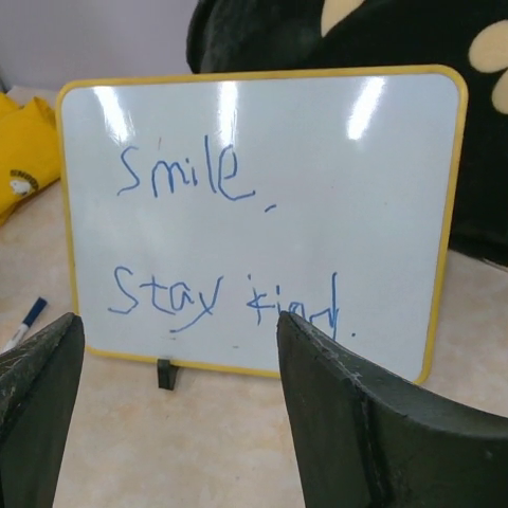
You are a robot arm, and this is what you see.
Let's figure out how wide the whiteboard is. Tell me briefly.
Measured across, the whiteboard comes to 13.6 in.
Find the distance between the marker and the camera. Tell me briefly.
From the viewpoint of this photo, the marker is 22.2 in away.
